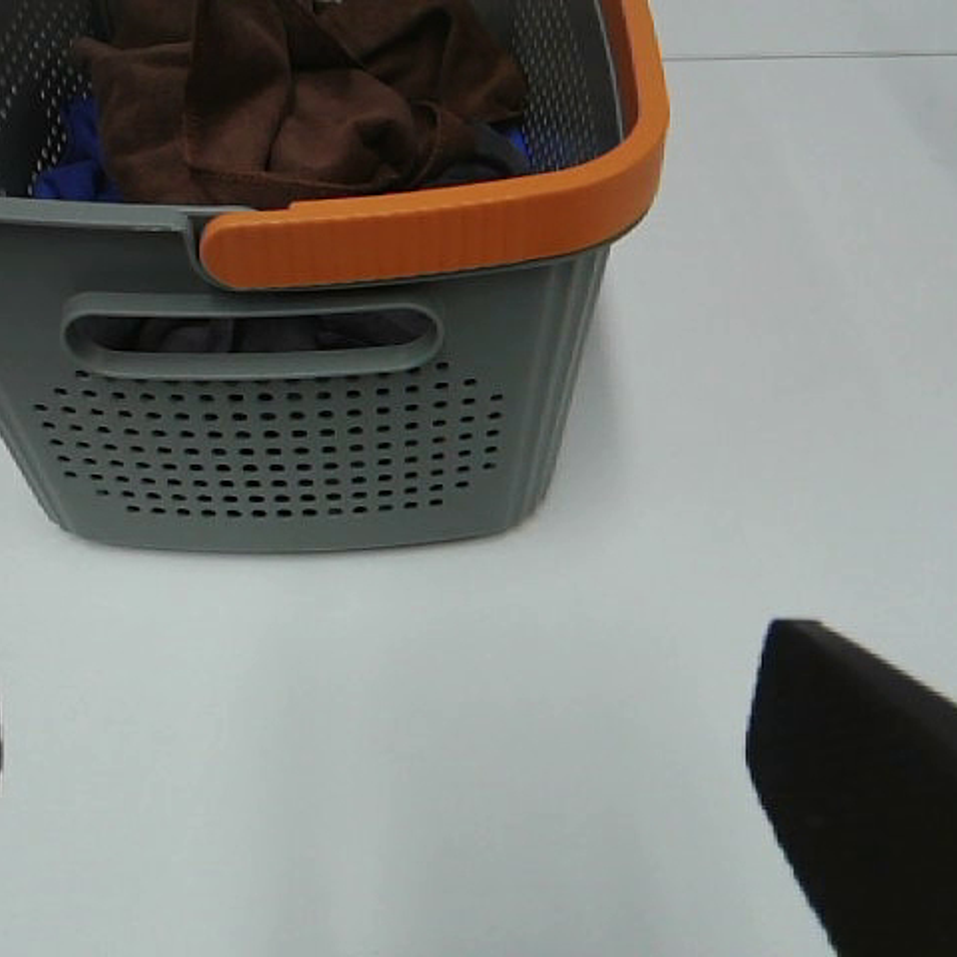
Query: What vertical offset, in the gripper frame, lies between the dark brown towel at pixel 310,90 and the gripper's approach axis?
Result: up 5.9 cm
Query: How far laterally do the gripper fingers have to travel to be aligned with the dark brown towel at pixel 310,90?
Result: left 2.4 cm
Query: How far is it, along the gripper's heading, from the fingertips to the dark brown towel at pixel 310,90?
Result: 37.9 cm
